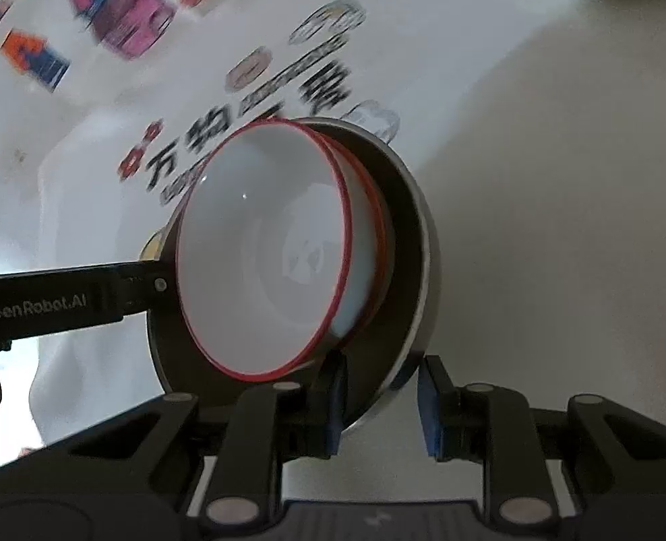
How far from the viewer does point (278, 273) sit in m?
0.167

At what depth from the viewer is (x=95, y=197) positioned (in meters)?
0.405

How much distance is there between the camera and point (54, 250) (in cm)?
42.0

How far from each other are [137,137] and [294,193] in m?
0.298

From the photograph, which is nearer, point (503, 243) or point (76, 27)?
point (503, 243)

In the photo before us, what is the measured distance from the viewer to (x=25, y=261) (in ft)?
2.077

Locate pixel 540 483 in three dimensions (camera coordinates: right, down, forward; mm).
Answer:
(28, 30, 61)

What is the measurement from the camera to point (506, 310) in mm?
195

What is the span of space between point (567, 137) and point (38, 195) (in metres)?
0.588

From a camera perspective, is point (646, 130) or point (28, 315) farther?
point (646, 130)

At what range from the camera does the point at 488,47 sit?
9.58 inches

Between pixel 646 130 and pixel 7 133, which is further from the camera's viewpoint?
pixel 7 133

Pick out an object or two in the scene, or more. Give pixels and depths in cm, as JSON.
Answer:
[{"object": "top bowl", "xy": [274, 249], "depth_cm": 17.0}]

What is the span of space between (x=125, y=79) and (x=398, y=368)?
1.487 ft

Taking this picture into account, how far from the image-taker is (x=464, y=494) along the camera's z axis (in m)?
0.178

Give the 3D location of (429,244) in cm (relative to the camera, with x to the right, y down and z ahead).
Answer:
(2.6, -0.7, 13.7)

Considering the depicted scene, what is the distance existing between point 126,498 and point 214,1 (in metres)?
0.463

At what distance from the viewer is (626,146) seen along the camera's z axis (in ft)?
0.608
